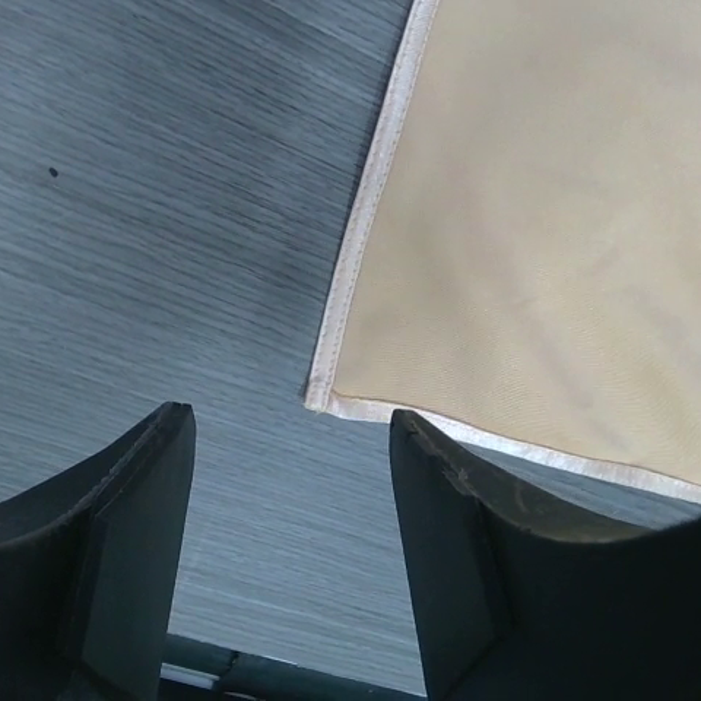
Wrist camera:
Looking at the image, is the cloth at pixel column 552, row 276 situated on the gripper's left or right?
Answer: right
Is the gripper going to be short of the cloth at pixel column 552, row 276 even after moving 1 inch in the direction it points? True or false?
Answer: True
